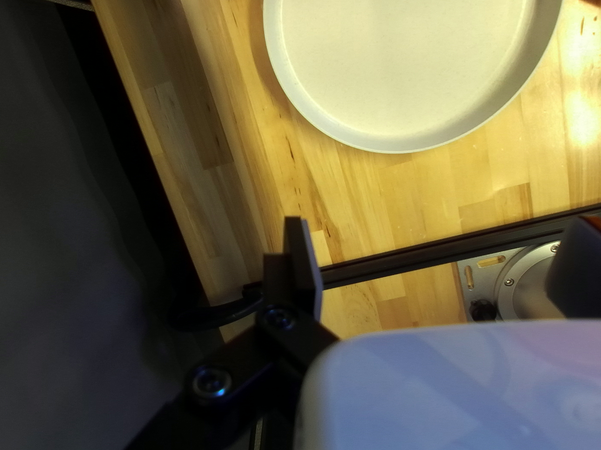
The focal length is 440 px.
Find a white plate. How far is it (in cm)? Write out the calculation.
Location: (400, 67)
Edge pixels: (276, 76), (529, 76)
Apparent span = 529 - 276 = 253 px
Real span ≈ 22.9 cm
Depth = focal length × real span / apparent span = 440 × 22.9 / 253 = 39.8 cm
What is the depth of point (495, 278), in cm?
47.8
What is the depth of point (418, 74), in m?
0.42
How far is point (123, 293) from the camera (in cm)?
55.5
